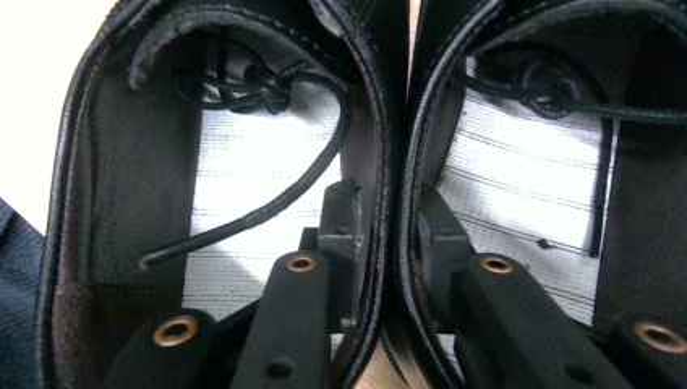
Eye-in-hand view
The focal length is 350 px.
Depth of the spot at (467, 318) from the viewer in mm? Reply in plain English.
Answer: Maybe 68 mm.
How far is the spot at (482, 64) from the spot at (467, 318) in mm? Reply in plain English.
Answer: Looks like 131 mm.
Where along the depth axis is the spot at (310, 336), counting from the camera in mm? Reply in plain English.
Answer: I'd say 55 mm.
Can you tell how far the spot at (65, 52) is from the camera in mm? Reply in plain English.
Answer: 188 mm.
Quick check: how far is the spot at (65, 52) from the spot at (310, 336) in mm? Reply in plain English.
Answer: I'd say 220 mm.
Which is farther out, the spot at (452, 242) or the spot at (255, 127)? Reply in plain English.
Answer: The spot at (255, 127) is further.
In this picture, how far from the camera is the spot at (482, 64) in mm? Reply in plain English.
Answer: Depth: 161 mm.
